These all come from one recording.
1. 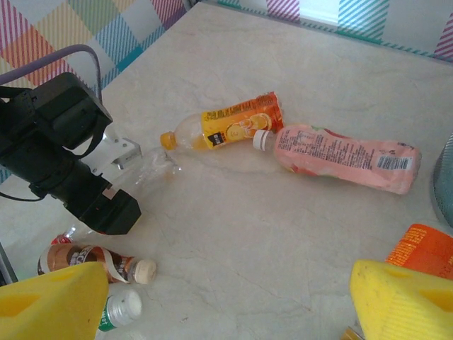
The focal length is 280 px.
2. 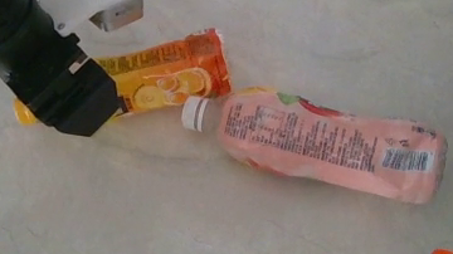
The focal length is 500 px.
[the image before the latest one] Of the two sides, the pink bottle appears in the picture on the right.
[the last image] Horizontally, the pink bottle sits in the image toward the right.
